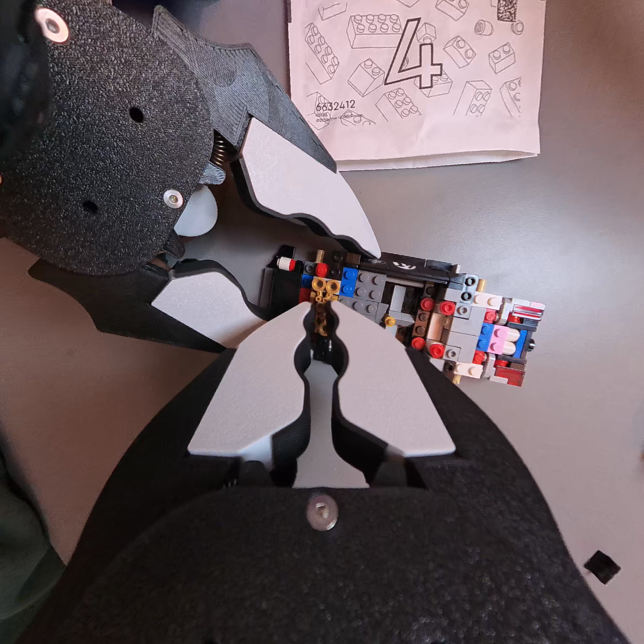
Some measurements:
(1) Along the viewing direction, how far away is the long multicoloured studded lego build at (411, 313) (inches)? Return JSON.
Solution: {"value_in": 6.4}
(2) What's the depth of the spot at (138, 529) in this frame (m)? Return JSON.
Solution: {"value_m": 0.050}
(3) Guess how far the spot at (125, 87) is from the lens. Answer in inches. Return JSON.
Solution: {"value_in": 2.9}
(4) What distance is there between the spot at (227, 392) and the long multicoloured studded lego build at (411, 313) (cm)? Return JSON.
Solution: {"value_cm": 11.8}
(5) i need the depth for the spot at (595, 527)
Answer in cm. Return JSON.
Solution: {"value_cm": 18.4}
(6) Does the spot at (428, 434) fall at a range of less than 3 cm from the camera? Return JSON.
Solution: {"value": false}
